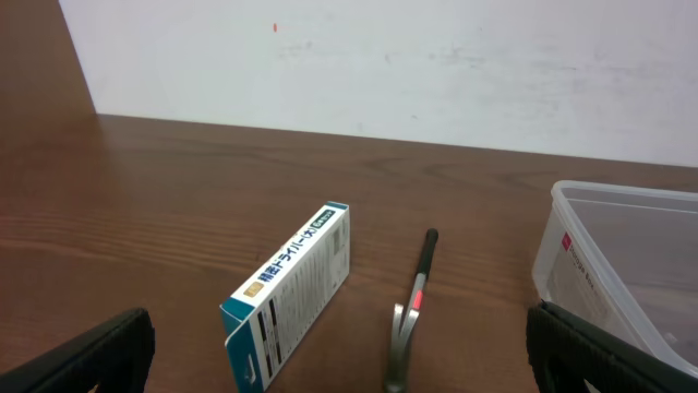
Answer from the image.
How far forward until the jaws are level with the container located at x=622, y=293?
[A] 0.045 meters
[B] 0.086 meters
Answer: [B] 0.086 meters
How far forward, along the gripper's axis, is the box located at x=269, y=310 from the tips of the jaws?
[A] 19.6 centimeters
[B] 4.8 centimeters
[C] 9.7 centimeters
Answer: [C] 9.7 centimeters
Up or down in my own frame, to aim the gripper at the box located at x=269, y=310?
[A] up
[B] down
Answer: [B] down
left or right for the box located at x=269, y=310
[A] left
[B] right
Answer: [A] left
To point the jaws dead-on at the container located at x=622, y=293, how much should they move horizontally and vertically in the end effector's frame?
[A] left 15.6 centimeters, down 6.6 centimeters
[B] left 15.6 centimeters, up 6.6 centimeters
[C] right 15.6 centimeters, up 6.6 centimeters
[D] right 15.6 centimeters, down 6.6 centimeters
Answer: [D] right 15.6 centimeters, down 6.6 centimeters
